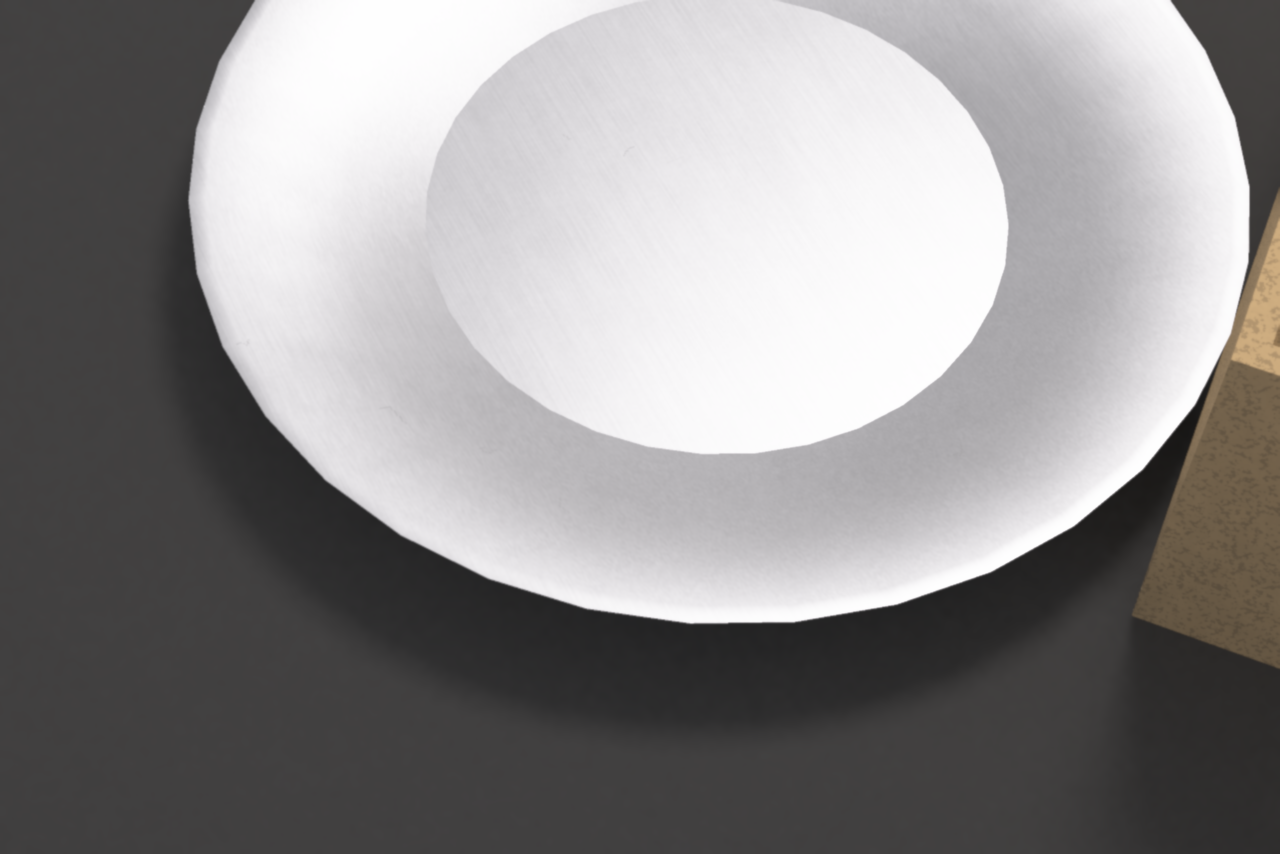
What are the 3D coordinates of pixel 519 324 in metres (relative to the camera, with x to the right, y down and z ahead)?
(-0.022, -0.018, 0.413)

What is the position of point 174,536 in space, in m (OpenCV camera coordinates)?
(-0.079, 0.019, 0.393)

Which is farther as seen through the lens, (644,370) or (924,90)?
(924,90)

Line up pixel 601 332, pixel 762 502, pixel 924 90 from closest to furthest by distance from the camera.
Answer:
pixel 762 502 → pixel 601 332 → pixel 924 90

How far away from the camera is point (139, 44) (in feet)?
1.49

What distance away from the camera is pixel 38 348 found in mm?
414

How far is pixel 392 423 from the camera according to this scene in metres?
0.39

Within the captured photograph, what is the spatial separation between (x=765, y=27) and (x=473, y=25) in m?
0.06

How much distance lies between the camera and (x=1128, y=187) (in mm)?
420

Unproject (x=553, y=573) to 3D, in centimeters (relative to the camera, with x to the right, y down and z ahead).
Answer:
(-1.4, 2.3, 36.9)

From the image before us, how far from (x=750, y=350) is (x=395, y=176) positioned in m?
0.07

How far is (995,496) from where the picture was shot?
381mm

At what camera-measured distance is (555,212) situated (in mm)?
427

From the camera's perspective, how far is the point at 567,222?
0.42 meters

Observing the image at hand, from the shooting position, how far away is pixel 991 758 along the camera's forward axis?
1.219 feet

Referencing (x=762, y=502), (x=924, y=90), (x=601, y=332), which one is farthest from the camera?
(x=924, y=90)

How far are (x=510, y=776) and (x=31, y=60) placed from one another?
0.18m

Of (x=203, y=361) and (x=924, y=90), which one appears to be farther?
(x=924, y=90)

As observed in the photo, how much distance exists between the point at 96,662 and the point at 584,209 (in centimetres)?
12.1

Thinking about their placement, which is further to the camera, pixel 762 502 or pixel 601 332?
pixel 601 332

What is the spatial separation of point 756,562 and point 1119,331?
0.263 ft

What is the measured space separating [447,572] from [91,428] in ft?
0.23

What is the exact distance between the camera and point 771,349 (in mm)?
410
